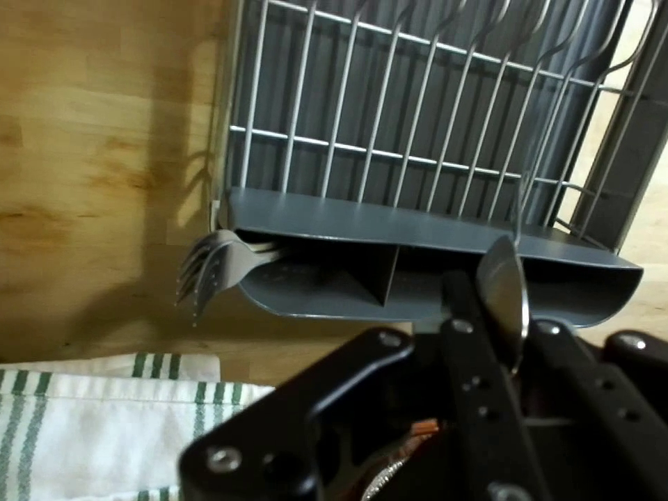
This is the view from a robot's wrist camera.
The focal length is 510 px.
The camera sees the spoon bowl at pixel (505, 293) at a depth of 14.0 centimeters.
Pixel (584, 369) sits 9.8 centimeters from the camera.
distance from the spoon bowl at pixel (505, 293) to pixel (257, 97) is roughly 27.6 centimeters
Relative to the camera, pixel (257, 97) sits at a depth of 36.7 centimeters.
